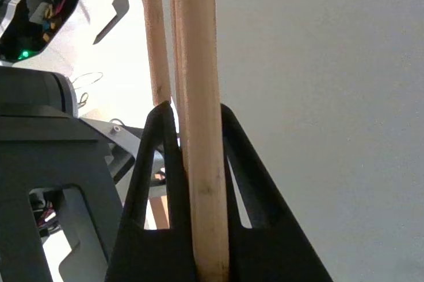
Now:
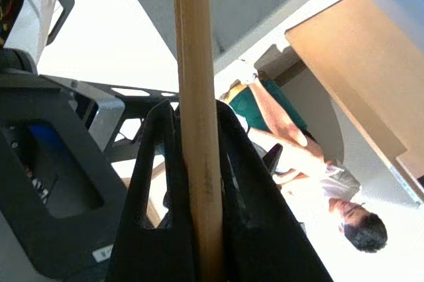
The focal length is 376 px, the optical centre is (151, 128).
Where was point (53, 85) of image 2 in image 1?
[92, 135]
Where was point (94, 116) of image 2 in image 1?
[128, 169]
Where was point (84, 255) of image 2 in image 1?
out of view
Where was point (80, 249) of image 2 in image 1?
out of view
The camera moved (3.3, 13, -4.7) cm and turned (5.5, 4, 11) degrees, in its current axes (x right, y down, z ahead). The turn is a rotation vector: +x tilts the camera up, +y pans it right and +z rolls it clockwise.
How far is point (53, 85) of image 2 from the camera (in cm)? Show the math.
Match in image 1: (92, 135)
Lens distortion: small
Without the rotation = (92, 135) rotated by (-5.5, -4, -11) degrees = (70, 185)
Shift in y = 185 - 85 = 100 px
Pixels from centre = 185 - 128 = 57 px
Depth = (focal length * move down - pixels from centre * move ahead) / shift = (376 * 13 - 57 * (-4.7)) / 100 = (4888 - (-267.9)) / 100 = 5155.9 / 100 = 51.6 cm
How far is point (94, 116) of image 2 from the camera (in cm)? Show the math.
Match in image 1: (128, 169)
Lens distortion: small
Without the rotation = (128, 169) rotated by (-5.5, -4, -11) degrees = (113, 212)
Shift in y = 212 - 116 = 96 px
Pixels from centre = 212 - 128 = 84 px
Depth = (focal length * move down - pixels from centre * move ahead) / shift = (376 * 13 - 84 * (-4.7)) / 96 = (4888 - (-394.8)) / 96 = 5282.8 / 96 = 55.0 cm
